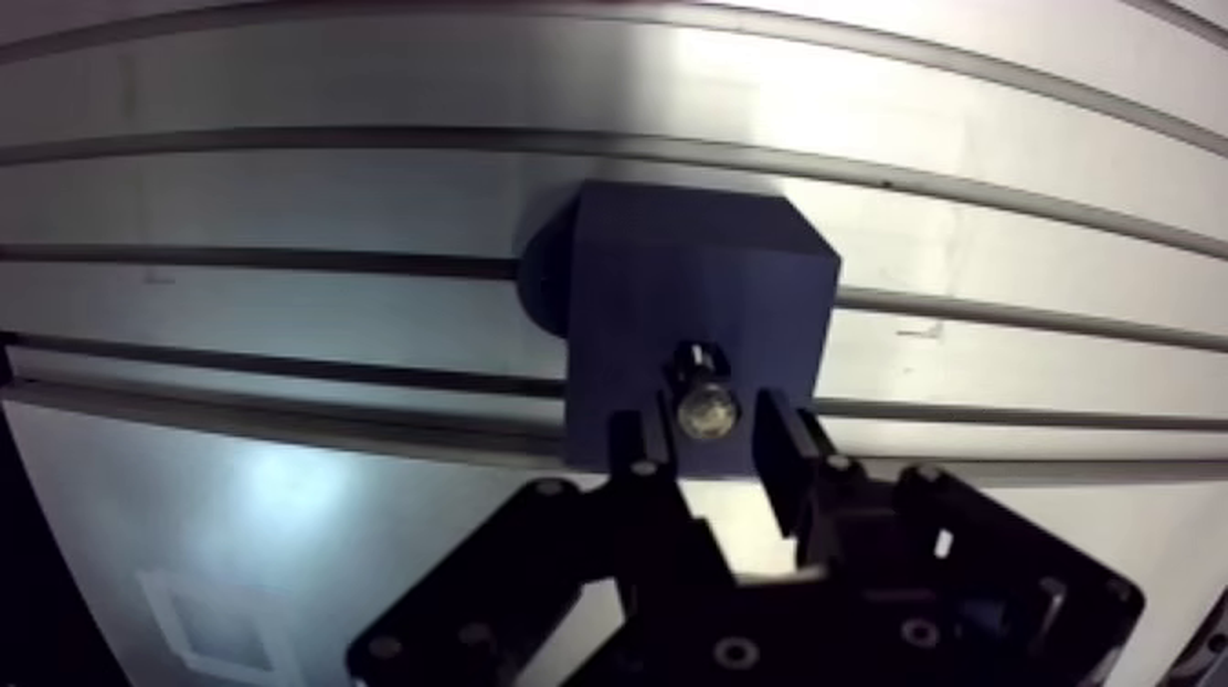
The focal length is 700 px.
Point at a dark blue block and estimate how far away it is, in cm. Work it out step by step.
Position in the image: (706, 265)
Edge pixels: (569, 324), (824, 339)
Apparent size = sqrt((824 - 569)^2 + (339 - 324)^2) = 255 px
Real size ≈ 7.4 cm
Distance from the camera = focal length * real size / apparent size = 700 * 7.4 / 255 = 20.3 cm
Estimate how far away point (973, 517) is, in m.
0.115
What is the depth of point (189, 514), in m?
0.314
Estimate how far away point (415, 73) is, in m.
0.231
